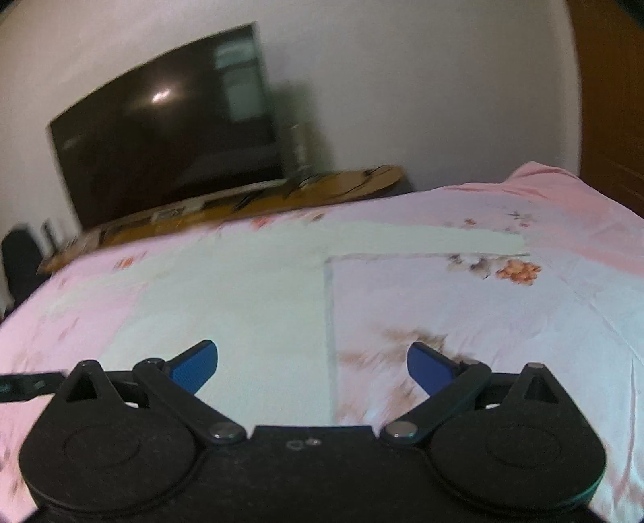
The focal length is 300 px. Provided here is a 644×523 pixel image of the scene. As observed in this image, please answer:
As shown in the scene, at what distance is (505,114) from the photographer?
44.52 inches

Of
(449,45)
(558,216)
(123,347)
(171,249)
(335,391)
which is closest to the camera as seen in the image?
(335,391)

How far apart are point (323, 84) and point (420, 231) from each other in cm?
99.1

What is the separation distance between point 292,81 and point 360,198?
2.166 feet

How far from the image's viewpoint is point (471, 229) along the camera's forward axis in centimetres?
52.9

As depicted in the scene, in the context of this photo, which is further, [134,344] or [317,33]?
[317,33]

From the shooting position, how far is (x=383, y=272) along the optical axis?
17.98 inches

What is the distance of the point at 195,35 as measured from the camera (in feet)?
3.31

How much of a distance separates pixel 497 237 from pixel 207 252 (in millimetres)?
600

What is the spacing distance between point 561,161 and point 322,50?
1.45 metres

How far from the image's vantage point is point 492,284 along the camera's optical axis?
0.38 m

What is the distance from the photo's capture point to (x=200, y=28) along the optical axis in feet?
3.25

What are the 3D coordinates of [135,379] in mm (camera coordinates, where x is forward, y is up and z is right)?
(77, -33, -56)

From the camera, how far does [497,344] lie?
293mm

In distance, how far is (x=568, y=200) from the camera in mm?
549

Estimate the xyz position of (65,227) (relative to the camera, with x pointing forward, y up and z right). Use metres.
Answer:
(1.499, 0.320, -1.712)

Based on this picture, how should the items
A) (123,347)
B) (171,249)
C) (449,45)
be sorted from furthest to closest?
1. (449,45)
2. (171,249)
3. (123,347)

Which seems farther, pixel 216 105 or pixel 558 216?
pixel 216 105

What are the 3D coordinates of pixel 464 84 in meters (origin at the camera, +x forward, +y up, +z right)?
(1.086, 0.906, 0.711)

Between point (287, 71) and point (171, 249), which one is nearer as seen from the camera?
point (171, 249)

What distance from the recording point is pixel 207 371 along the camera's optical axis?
12.3cm

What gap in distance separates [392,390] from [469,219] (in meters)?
0.45

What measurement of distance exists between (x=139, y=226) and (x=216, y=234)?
2.715 ft
